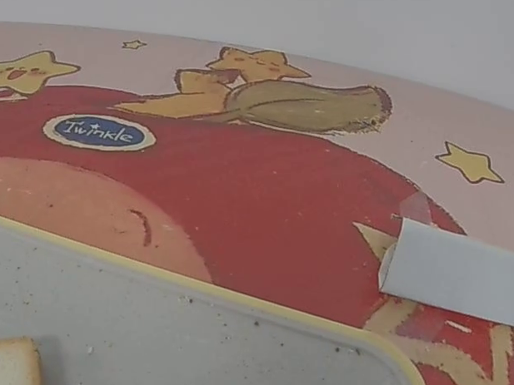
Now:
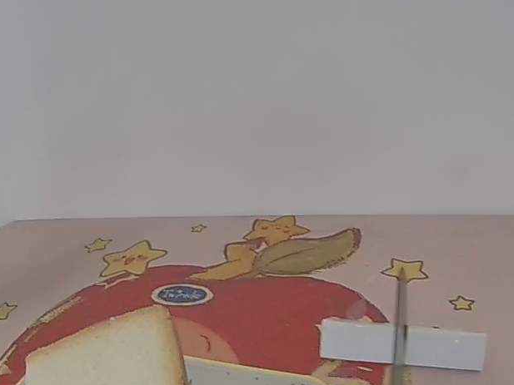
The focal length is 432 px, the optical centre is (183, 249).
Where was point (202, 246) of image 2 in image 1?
[138, 67]
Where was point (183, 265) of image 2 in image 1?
[105, 89]
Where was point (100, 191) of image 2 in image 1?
out of view
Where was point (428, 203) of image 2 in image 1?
[475, 85]
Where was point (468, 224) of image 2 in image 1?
out of view
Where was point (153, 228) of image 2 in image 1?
[62, 38]
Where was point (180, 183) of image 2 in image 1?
out of view
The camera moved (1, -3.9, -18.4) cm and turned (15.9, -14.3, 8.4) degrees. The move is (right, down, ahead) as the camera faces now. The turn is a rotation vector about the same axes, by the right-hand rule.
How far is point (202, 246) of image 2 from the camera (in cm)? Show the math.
Match in image 1: (138, 67)
Lens distortion: too large to triangulate
Depth ≈ 49.5 cm
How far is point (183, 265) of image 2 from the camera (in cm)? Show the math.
Match in image 1: (105, 89)
Lens distortion: too large to triangulate
Depth ≈ 47.0 cm
